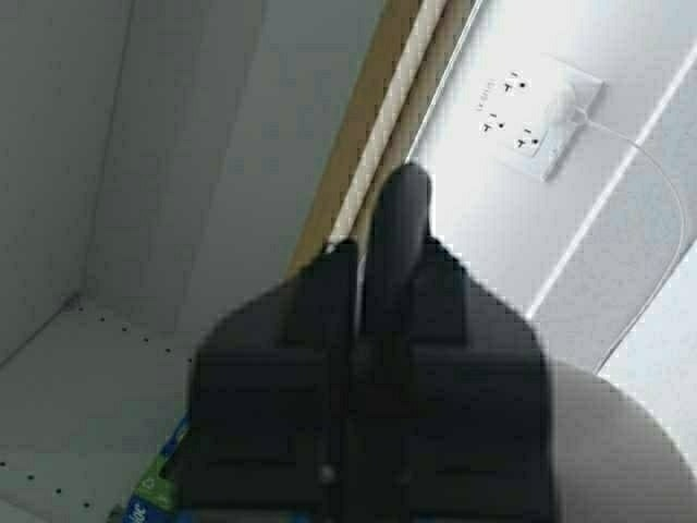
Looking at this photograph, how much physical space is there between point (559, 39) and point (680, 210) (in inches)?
7.59

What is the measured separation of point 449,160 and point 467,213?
0.061 meters

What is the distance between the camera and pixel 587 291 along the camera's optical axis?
70.9 centimetres

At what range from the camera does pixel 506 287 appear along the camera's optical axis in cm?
75.8

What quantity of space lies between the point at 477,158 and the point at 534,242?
0.109 m

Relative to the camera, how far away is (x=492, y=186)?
70.1 centimetres

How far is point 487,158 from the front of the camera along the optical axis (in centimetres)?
68.7

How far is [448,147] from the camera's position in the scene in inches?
27.30

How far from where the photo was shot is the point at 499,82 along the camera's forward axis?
0.643 metres

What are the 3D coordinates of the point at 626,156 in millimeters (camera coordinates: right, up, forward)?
(229, 82, 642)

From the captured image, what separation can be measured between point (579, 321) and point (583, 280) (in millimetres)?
53

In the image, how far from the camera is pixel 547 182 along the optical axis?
26.85 inches

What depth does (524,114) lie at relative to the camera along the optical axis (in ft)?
2.140

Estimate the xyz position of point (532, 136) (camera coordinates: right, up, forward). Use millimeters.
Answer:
(145, 103, 662)

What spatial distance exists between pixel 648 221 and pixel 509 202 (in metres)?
0.135

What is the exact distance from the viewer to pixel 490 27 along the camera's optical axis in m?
0.616

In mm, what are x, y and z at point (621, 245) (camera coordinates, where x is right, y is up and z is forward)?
(235, -1, 672)

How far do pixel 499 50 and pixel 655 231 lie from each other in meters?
0.225
